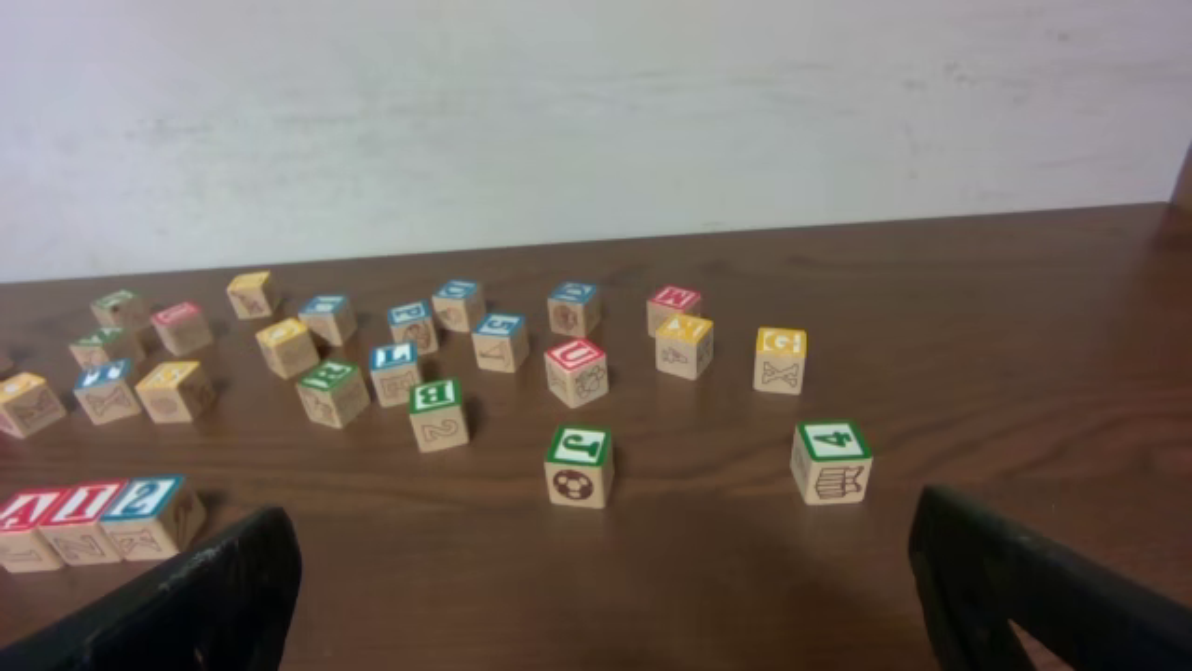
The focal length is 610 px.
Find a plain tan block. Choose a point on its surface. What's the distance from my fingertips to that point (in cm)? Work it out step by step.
Where the fingertips would meet: at (588, 554), depth ~ 9.5 cm
Plain tan block: at (176, 390), depth ~ 39.6 cm
Ahead = object depth - fingertip depth = 39.6 - 9.5 = 30.1 cm
Right of the fingertips ~ -27.3 cm
Down from the fingertips ~ 0.3 cm
Straight-line distance = sqrt(ahead**2 + right**2 + down**2) = sqrt(30.1**2 + (-27.3)**2 + 0.3**2) = 40.6 cm
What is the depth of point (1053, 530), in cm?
28.3
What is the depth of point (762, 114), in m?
0.557
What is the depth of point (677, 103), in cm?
55.3
